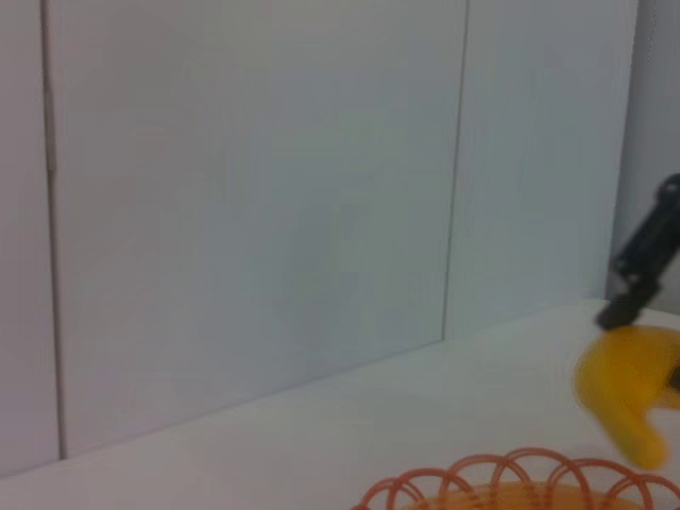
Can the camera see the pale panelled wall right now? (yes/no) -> yes
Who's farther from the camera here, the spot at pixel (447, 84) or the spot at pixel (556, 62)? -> the spot at pixel (556, 62)
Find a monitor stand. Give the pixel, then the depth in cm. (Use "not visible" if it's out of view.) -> not visible
